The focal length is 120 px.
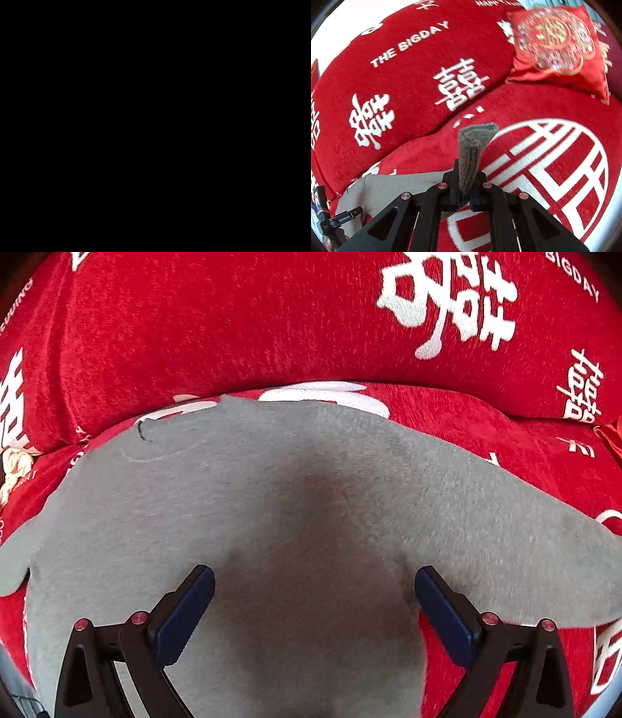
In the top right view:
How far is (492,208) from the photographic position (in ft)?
0.19

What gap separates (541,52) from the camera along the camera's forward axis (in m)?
0.26

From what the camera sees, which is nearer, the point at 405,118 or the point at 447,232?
the point at 447,232

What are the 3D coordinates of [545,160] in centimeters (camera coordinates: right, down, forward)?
(13.7, 4.7, 16.2)

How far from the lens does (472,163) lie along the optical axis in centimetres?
7.1

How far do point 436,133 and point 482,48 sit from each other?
0.35m

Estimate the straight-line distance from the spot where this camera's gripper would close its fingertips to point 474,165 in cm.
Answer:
6.0

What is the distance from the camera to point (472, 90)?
37.9cm

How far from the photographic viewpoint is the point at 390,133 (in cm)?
34.9

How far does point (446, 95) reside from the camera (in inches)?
14.56

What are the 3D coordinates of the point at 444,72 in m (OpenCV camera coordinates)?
(-0.061, -0.195, 0.352)

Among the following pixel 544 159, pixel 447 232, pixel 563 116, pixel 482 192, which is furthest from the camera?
pixel 563 116

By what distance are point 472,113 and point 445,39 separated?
0.29 meters

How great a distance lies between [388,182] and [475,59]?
470mm

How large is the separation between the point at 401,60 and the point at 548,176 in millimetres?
497

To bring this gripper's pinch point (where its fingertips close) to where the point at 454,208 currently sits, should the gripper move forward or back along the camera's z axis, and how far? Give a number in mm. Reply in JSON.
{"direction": "back", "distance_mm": 63}

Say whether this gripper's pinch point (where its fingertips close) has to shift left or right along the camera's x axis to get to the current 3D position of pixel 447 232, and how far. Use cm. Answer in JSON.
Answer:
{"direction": "left", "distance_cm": 2.6}

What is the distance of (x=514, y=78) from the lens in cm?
39.9

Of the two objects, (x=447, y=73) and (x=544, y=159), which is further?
(x=447, y=73)

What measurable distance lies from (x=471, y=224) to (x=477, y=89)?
375 millimetres

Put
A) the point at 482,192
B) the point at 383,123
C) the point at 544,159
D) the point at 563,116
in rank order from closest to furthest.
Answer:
1. the point at 482,192
2. the point at 544,159
3. the point at 563,116
4. the point at 383,123

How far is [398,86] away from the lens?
0.33m

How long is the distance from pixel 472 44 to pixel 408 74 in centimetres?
24.7

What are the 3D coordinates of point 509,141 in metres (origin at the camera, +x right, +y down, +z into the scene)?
(0.091, 0.018, 0.226)

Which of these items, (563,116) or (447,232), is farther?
(563,116)

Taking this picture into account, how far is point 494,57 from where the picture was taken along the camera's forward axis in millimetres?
368

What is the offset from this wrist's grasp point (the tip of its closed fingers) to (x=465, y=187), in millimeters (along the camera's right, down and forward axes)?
(0, 3, -51)
